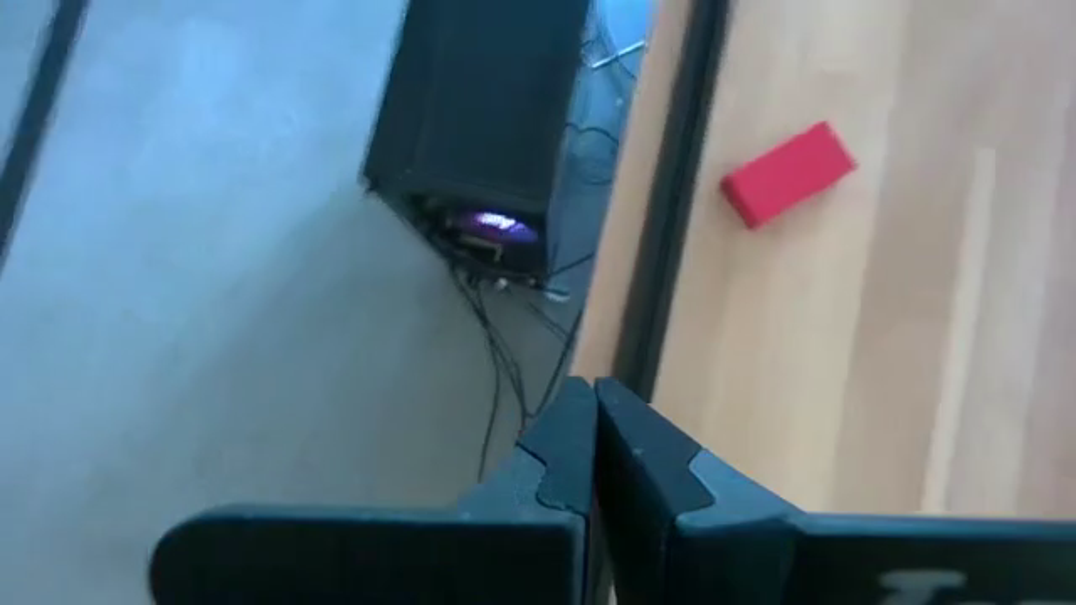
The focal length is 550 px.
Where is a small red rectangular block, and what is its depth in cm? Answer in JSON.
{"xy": [804, 165], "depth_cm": 27.4}
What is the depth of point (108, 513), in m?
1.07
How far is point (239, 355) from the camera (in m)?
1.10
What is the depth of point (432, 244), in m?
0.80
